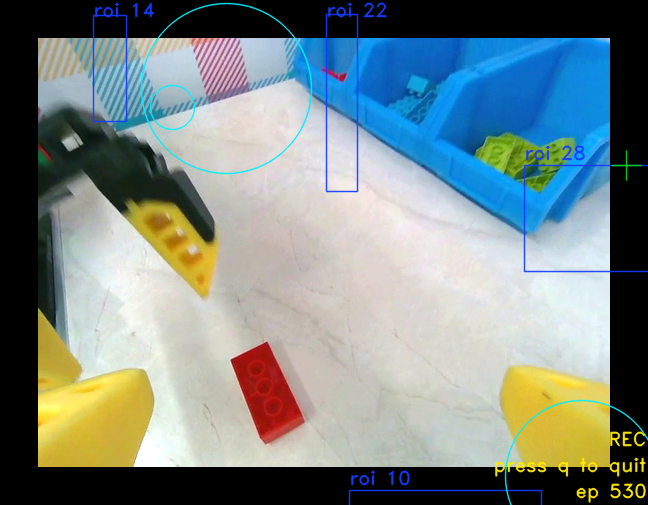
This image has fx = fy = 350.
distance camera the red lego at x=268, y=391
25.5cm
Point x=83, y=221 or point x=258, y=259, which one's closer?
point x=258, y=259
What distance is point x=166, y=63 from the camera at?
60.1cm
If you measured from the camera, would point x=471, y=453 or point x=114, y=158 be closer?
point x=114, y=158
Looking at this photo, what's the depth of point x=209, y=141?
53.1cm
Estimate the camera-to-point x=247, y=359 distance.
27.1cm
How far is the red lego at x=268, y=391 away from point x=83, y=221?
33.7cm
